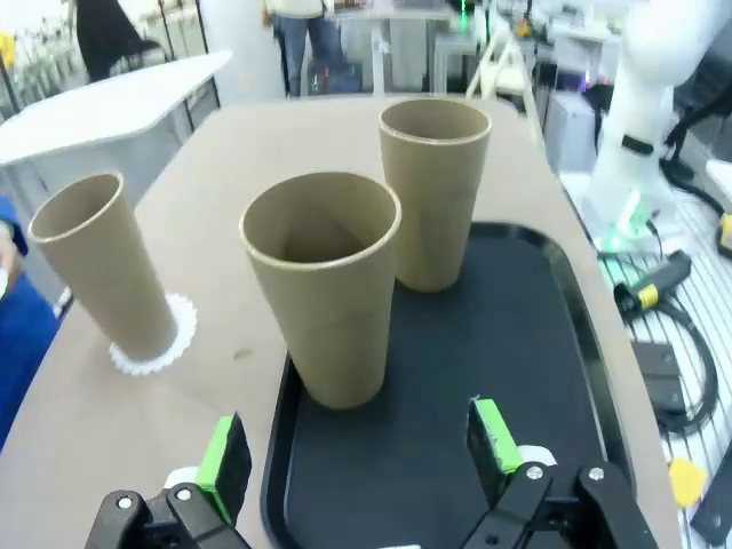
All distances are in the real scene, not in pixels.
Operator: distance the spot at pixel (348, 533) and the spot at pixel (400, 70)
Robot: 284.2 centimeters.
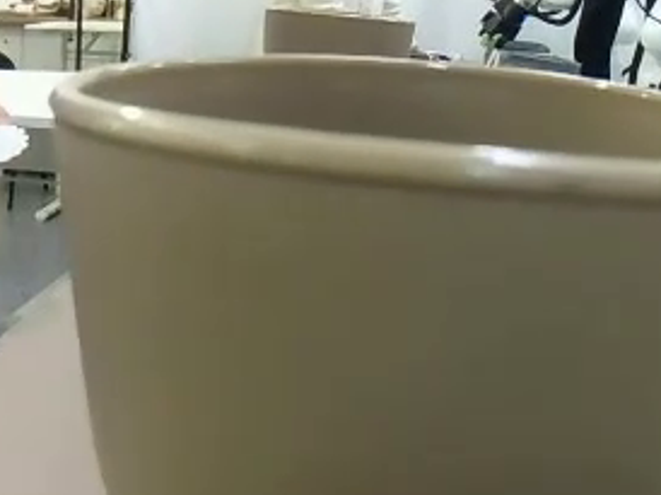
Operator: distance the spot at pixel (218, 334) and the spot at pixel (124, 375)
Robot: 1.2 centimeters.
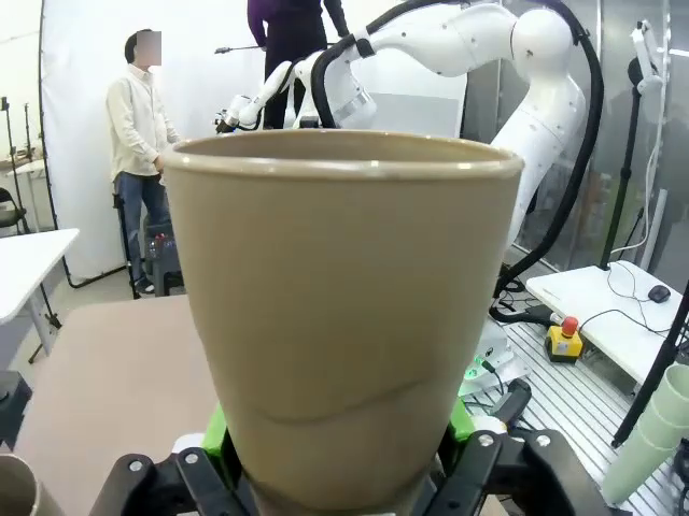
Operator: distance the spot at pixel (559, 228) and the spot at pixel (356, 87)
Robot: 44.3 centimeters.
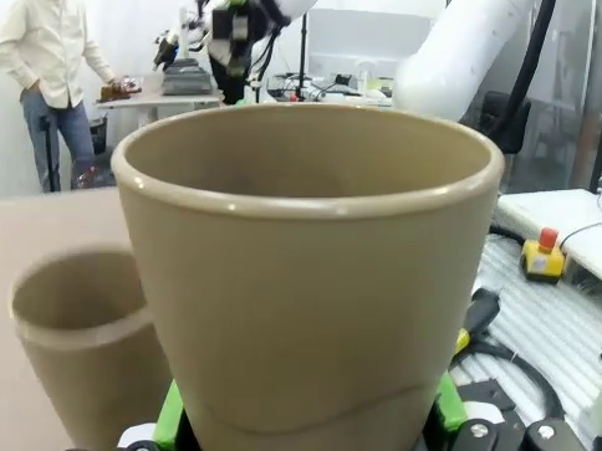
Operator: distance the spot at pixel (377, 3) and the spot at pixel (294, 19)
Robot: 258.6 centimeters.
